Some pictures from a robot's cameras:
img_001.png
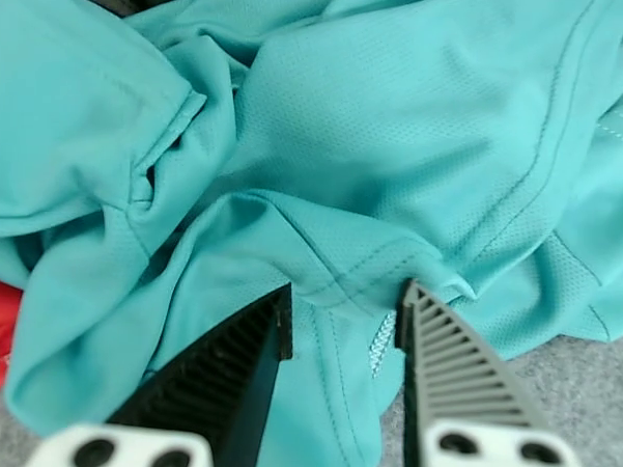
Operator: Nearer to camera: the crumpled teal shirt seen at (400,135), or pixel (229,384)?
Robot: Pixel (229,384)
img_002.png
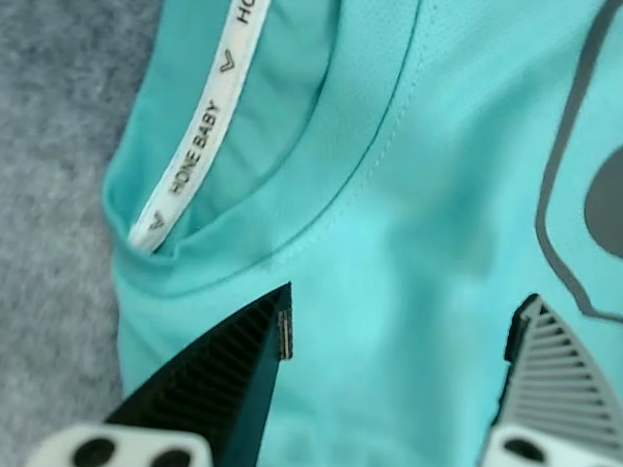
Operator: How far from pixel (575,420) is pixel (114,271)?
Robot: 12.4cm
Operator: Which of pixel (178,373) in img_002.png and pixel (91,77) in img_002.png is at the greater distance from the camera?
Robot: Pixel (91,77) in img_002.png
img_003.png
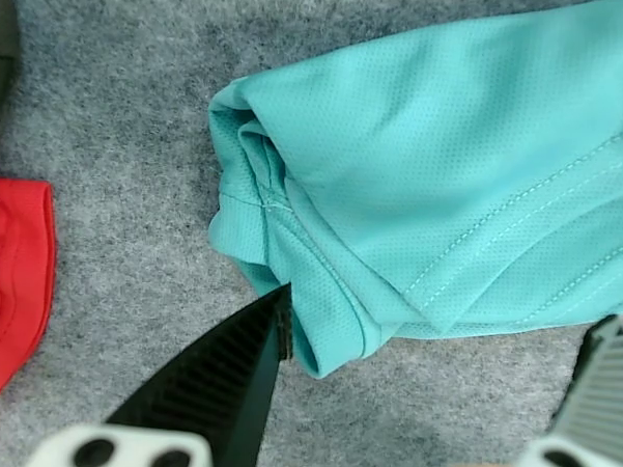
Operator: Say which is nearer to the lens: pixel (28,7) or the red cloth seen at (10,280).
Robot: Pixel (28,7)
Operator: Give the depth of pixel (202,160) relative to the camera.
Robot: 16.2cm
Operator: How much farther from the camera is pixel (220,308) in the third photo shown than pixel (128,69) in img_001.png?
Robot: 5.2cm
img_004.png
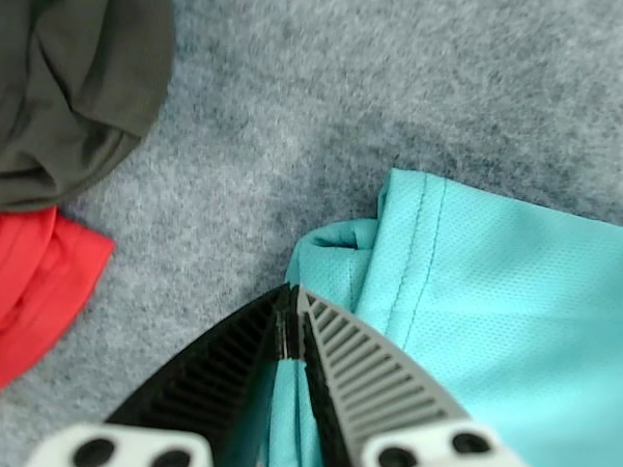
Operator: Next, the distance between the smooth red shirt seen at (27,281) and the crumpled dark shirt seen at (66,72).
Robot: 7.6cm
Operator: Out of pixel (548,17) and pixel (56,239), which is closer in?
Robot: Pixel (548,17)
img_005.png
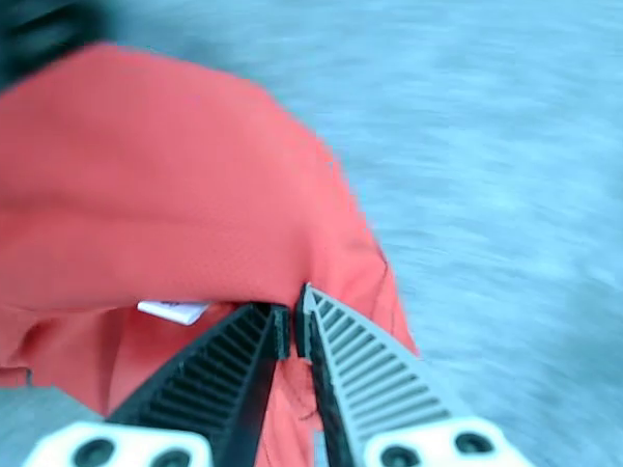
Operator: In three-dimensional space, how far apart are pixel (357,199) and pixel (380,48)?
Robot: 6.9cm
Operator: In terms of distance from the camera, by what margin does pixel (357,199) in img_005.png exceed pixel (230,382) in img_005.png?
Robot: 12.6cm
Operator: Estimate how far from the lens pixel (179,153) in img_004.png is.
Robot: 16.3cm
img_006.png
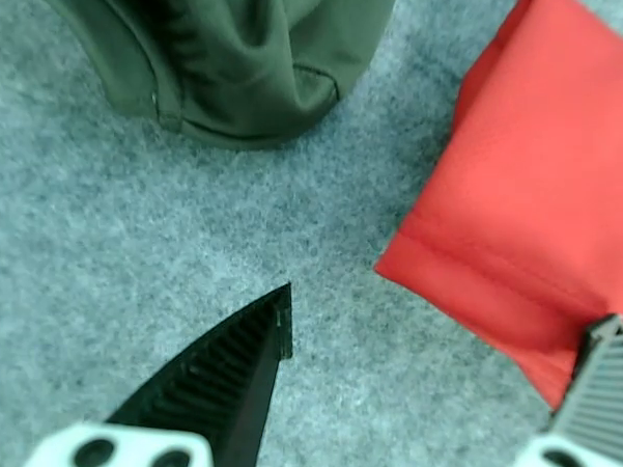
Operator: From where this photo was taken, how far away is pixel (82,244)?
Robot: 14.3cm
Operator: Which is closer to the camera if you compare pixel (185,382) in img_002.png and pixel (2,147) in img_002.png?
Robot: Pixel (185,382) in img_002.png
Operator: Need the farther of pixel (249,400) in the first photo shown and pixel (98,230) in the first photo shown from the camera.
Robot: Pixel (98,230) in the first photo shown
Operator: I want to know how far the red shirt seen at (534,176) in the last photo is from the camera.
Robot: 11.9cm
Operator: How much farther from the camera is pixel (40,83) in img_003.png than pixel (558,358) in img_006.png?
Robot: 3.3cm
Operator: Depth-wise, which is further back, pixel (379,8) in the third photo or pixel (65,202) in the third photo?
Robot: Pixel (65,202) in the third photo
